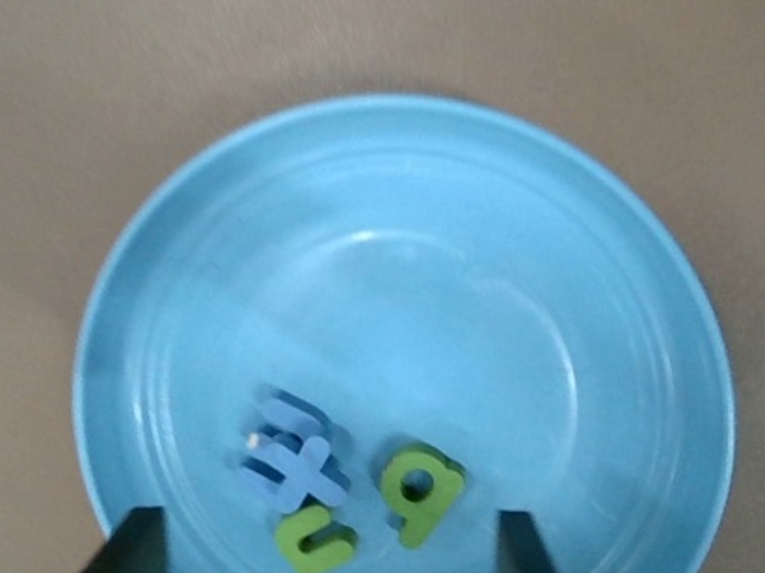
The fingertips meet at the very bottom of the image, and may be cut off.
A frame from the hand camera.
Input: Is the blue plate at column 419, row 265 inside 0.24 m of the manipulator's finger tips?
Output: yep
